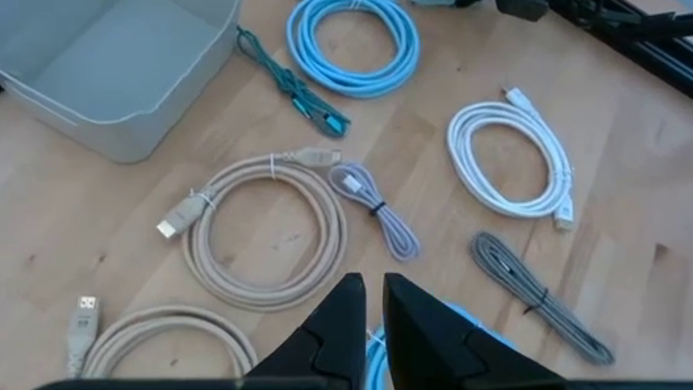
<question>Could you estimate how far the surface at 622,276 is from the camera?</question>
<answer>Approx. 45.8 centimeters</answer>
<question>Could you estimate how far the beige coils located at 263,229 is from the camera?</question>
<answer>Approx. 37.9 centimeters</answer>
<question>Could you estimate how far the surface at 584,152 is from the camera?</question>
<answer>Approx. 51.4 centimeters</answer>
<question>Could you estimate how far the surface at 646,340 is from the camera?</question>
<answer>Approx. 43.4 centimeters</answer>
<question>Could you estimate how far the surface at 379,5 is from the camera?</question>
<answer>Approx. 50.0 centimeters</answer>
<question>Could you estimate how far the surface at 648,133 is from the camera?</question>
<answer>Approx. 55.6 centimeters</answer>
